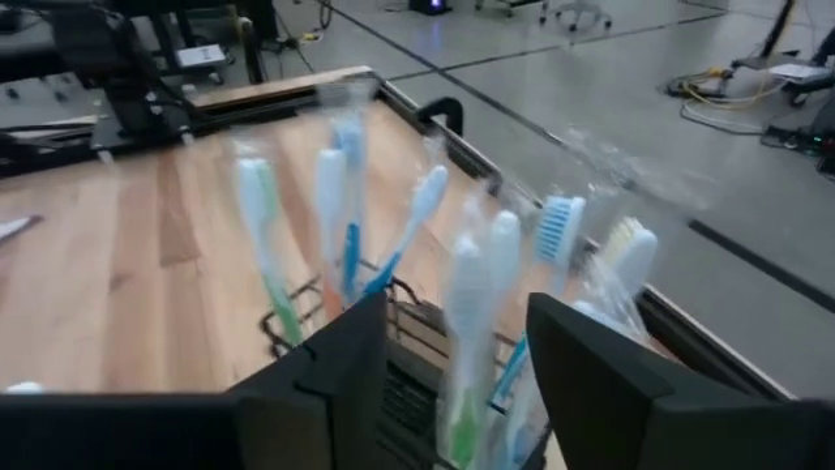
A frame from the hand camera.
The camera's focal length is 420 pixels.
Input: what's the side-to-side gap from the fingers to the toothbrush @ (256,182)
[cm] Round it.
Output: left 8 cm
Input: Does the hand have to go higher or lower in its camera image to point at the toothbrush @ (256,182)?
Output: up
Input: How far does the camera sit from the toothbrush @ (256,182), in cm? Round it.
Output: 19 cm
